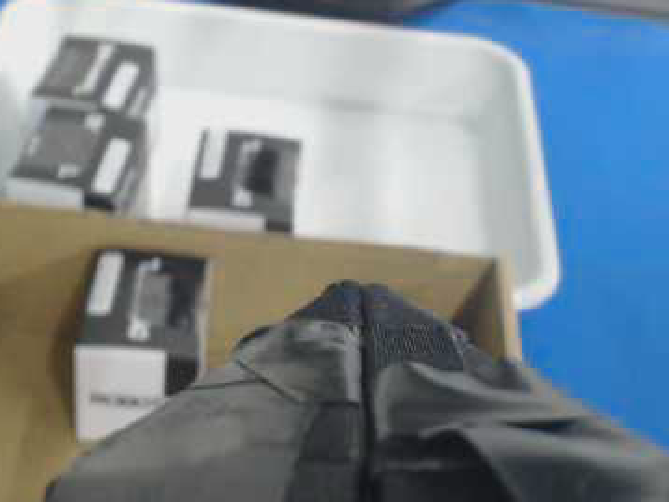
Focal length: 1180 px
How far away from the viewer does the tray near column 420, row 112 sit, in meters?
0.635 meters
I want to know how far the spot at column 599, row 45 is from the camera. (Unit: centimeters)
71.3 centimeters
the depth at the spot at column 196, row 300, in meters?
0.448 meters
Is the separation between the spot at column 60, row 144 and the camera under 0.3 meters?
No
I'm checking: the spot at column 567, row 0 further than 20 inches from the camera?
Yes
